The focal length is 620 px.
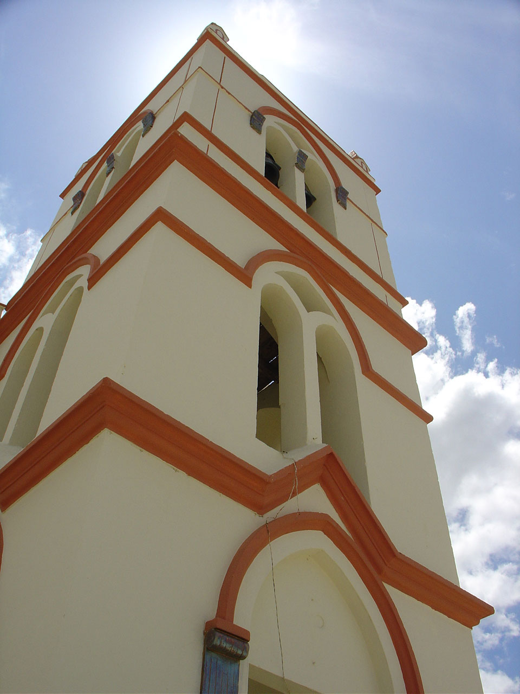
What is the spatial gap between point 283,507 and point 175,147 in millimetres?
3641

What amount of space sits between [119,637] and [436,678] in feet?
8.36

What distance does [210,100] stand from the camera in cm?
766

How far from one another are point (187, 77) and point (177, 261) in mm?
4463

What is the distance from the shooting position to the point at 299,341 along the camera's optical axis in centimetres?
570

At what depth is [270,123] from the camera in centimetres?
887

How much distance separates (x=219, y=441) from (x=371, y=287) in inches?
170

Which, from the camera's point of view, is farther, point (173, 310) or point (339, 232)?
point (339, 232)

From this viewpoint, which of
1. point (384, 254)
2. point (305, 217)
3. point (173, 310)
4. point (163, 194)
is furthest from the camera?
point (384, 254)

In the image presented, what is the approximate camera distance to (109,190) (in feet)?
26.6

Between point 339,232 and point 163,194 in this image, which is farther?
point 339,232

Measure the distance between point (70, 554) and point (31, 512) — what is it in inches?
29.2

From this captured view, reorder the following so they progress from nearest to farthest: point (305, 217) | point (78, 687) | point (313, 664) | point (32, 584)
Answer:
point (78, 687) → point (32, 584) → point (313, 664) → point (305, 217)

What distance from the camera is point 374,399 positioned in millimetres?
6020

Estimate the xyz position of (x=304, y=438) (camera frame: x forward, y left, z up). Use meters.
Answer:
(4.90, -0.35, -0.72)

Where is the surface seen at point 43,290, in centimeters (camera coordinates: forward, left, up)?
(753, 263, 69)

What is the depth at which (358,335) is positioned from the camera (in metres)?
6.52

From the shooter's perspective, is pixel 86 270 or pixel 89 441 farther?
pixel 86 270

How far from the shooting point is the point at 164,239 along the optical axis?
194 inches

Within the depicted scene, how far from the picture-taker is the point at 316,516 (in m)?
4.22

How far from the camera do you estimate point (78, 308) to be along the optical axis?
229 inches

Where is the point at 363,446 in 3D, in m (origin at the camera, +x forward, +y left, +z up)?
(5.36, -0.89, -0.86)

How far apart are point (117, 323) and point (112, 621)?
2081 millimetres
